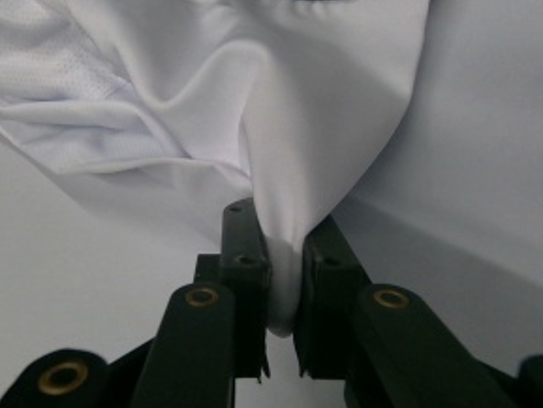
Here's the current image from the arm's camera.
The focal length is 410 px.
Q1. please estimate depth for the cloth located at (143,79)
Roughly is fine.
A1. 11 centimetres.

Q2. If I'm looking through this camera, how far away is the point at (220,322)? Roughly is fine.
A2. 6 centimetres.

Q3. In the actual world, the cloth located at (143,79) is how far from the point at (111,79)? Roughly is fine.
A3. 4 centimetres.

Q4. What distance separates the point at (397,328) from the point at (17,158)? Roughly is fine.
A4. 20 centimetres.

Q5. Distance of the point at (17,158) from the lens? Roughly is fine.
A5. 20 centimetres.

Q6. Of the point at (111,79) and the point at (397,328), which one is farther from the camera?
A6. The point at (111,79).

